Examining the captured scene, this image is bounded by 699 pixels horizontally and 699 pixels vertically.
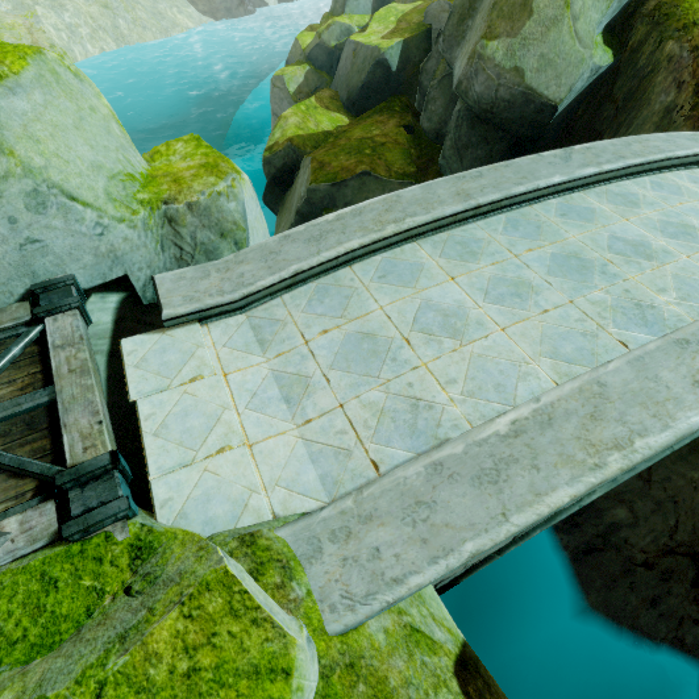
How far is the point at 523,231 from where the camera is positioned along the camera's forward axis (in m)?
5.42

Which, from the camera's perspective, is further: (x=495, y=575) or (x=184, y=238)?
(x=495, y=575)

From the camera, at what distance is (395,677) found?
2.82 m

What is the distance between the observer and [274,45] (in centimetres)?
4907

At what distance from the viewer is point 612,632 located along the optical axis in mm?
10081

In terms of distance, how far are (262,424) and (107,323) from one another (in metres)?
2.31

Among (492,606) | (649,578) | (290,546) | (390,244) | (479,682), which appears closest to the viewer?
(290,546)

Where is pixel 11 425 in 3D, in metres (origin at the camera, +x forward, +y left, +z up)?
(3.60, 3.01, -0.67)

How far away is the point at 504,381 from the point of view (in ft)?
13.1

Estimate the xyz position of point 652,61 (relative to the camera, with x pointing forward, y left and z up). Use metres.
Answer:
(8.89, -6.29, 6.03)

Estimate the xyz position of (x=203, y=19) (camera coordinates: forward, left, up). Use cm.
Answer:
(4272, 1585, 3584)

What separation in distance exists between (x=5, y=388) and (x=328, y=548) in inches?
133

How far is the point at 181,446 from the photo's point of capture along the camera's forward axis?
3.60 metres

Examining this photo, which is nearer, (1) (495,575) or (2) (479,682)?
(2) (479,682)

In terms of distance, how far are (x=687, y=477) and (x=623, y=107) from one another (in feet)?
26.4

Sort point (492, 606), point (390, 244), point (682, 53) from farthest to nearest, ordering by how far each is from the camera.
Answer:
point (492, 606) → point (682, 53) → point (390, 244)

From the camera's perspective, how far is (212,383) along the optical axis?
4043mm

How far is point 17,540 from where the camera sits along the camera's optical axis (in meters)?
2.94

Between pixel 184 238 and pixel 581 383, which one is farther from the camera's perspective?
pixel 184 238

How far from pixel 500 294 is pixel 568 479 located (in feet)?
7.19

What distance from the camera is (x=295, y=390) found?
163 inches

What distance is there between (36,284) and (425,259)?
4.44m

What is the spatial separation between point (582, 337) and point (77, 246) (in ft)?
18.2
